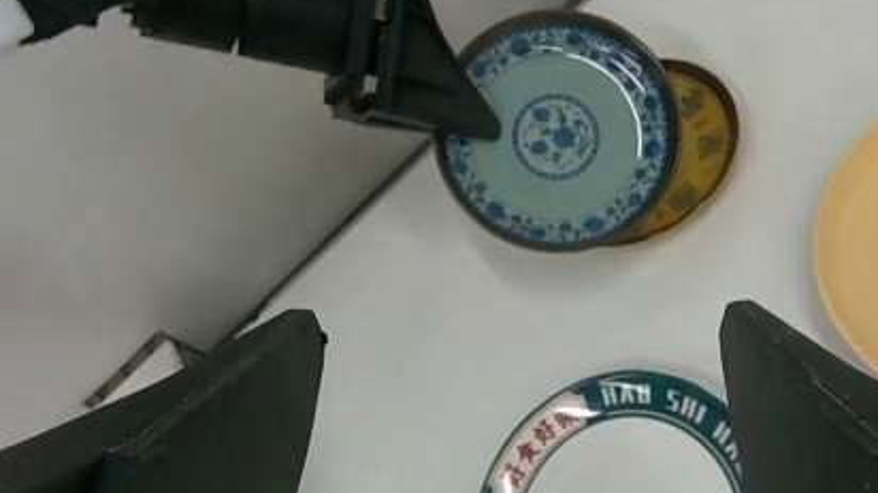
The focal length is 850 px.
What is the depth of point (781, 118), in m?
0.543
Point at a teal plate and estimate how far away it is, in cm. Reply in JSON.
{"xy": [576, 169], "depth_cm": 51.2}
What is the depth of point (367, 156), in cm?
76.0
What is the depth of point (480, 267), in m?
0.601
